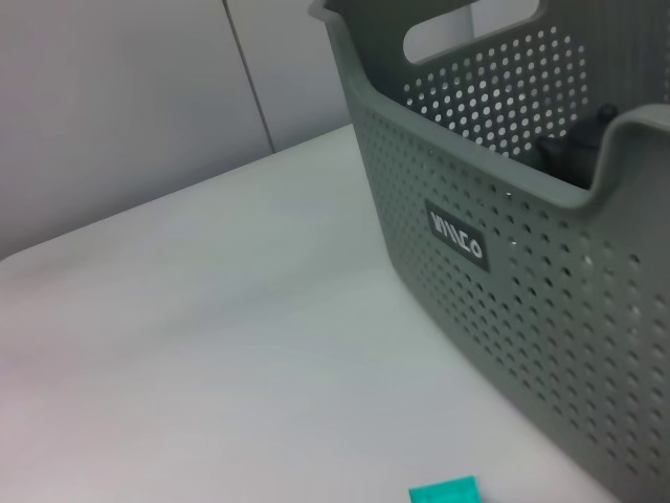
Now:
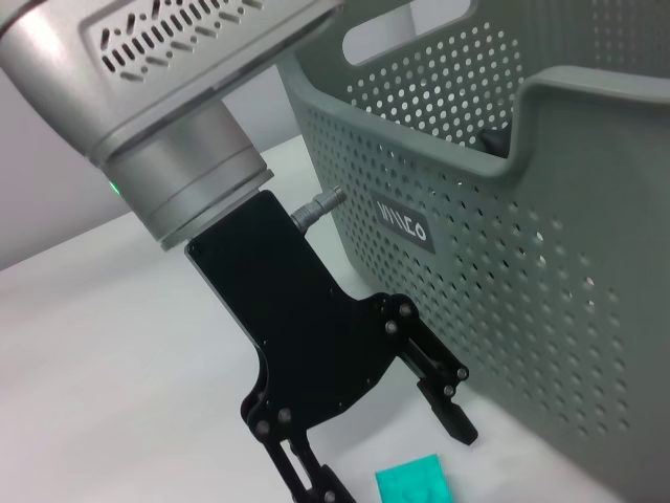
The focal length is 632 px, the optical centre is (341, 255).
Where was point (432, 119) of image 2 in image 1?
[488, 123]
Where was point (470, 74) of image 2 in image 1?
[532, 79]
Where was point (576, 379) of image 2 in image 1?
[632, 420]
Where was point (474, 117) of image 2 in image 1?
[532, 123]
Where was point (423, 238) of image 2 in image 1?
[478, 255]
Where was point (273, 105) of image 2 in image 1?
[322, 93]
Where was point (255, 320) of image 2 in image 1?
moved
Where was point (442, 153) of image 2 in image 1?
[512, 176]
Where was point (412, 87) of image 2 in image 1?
[471, 89]
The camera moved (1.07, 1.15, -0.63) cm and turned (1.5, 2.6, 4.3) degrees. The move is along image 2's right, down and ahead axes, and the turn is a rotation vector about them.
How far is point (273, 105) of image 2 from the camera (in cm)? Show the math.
Match in image 1: (322, 93)
Lens distortion: small
Without the rotation = (322, 93) rotated by (-1.5, -2.6, -4.3) degrees = (282, 113)
Parallax in x = 282 - 273 = 9 px, too small to triangulate
Estimated depth ≈ 74.5 cm
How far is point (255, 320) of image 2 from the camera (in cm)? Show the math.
Match in image 1: it moved, so can't triangulate
Estimated depth ≈ 24.4 cm
